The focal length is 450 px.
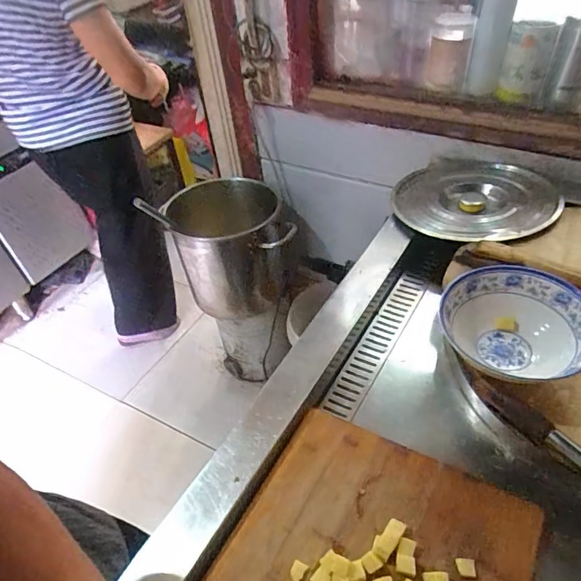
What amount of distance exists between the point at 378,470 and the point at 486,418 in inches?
7.18

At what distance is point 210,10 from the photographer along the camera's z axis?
1.221 metres

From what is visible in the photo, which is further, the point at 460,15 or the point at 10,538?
the point at 460,15

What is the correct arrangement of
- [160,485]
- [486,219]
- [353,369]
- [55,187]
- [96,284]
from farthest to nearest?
[96,284]
[55,187]
[160,485]
[486,219]
[353,369]

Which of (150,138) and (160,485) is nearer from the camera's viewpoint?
(160,485)

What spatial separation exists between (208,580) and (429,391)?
394 mm

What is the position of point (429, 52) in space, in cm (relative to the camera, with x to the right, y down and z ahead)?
(30.8, -50.9, 104.0)

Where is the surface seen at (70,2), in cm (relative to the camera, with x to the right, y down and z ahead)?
(-49.4, -64.0, 113.0)

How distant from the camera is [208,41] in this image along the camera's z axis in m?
1.290

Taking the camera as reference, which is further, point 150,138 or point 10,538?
point 150,138

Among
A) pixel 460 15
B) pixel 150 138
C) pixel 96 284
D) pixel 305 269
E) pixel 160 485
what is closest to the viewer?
pixel 460 15

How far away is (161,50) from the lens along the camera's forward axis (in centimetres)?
238.9

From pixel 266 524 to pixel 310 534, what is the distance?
0.055 m

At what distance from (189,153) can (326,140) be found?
5.124ft

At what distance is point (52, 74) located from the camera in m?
1.265

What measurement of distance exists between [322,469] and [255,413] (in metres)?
0.117

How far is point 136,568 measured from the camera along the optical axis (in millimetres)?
453

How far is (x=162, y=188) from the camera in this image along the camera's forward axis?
249.6 cm

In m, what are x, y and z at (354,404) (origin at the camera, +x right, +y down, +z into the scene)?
(0.095, 0.170, 0.642)

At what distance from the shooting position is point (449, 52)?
3.291 feet

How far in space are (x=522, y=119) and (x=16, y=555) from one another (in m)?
1.085

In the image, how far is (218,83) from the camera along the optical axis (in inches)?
53.04

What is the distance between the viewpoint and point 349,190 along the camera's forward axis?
1.277 m
